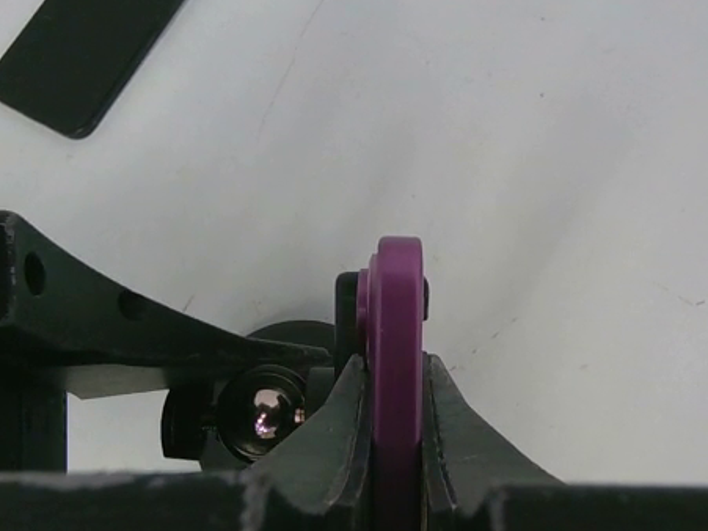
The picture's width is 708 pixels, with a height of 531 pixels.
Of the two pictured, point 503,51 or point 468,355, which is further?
point 503,51

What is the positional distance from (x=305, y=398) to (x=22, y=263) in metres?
0.08

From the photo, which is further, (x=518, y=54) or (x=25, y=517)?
(x=518, y=54)

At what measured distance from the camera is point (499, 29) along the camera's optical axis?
1.331ft

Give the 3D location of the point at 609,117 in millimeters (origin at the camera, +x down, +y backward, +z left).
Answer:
(-96, -388, -165)

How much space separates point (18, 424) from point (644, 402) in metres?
0.32

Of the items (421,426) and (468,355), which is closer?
(421,426)

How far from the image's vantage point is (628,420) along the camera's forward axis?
336mm

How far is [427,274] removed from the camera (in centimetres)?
36.2

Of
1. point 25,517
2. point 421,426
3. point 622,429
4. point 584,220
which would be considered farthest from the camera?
point 584,220

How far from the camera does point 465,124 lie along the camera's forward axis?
38.8cm

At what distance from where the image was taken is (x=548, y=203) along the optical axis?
1.222ft

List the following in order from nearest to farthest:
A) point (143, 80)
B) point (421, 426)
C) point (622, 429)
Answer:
point (421, 426) < point (622, 429) < point (143, 80)

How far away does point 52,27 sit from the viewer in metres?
0.40

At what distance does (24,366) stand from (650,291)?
0.34m

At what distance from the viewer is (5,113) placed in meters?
0.39

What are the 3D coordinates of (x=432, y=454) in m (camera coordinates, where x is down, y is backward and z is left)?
(0.027, -0.087, -0.011)

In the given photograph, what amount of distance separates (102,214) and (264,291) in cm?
10.7

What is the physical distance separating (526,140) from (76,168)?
27.6cm

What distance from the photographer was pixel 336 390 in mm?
117

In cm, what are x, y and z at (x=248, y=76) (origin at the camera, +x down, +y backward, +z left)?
(-11.9, -39.9, 6.5)

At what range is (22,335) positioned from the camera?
4.46 inches

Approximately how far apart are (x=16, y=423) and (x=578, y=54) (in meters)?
0.39
